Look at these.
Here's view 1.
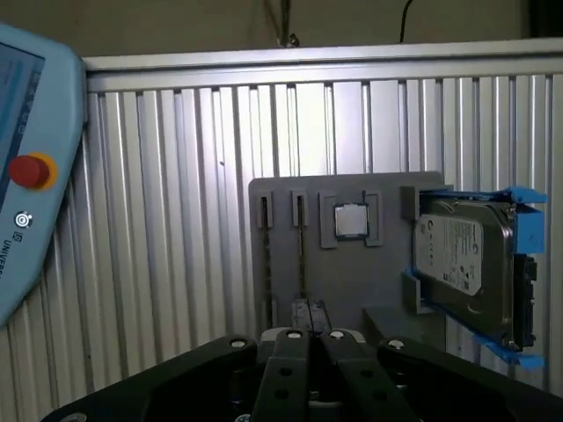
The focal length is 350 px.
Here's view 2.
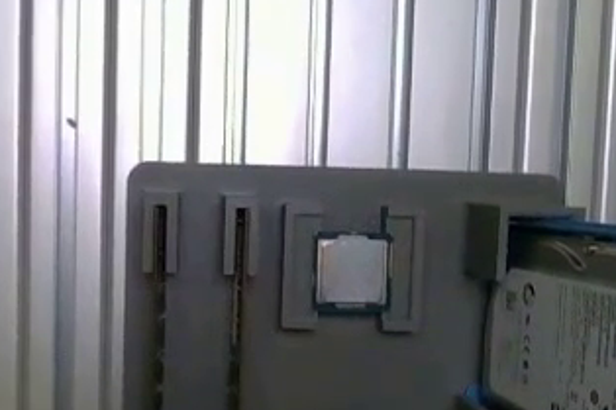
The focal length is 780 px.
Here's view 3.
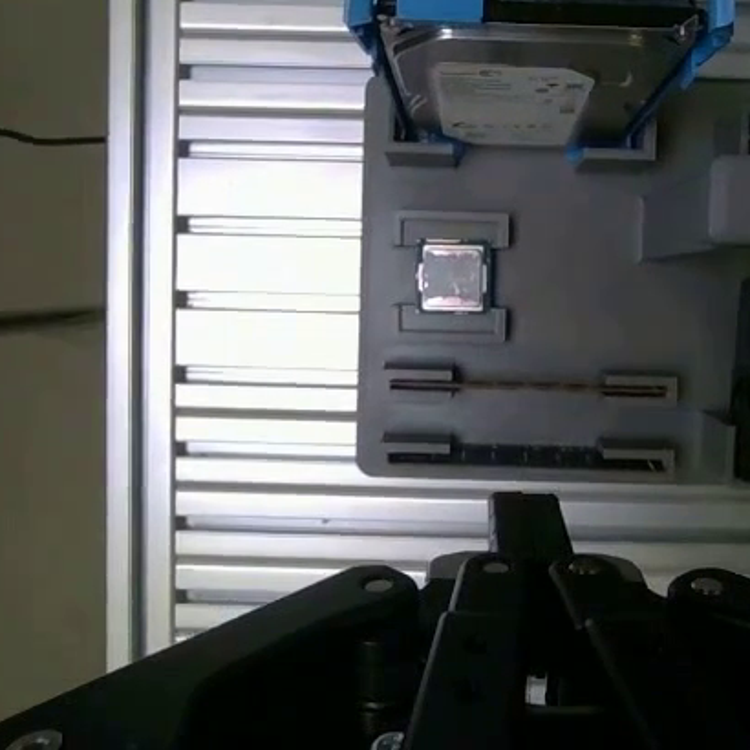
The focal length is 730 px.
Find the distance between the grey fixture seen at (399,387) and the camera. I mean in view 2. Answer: The camera is 37.0cm from the grey fixture seen at (399,387).
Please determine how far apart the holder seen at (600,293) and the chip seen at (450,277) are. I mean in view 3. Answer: I'd say 7.7cm.
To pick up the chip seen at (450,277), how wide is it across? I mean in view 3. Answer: That'd be about 3.5cm.
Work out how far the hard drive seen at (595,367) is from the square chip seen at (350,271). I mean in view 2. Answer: About 11.2cm.
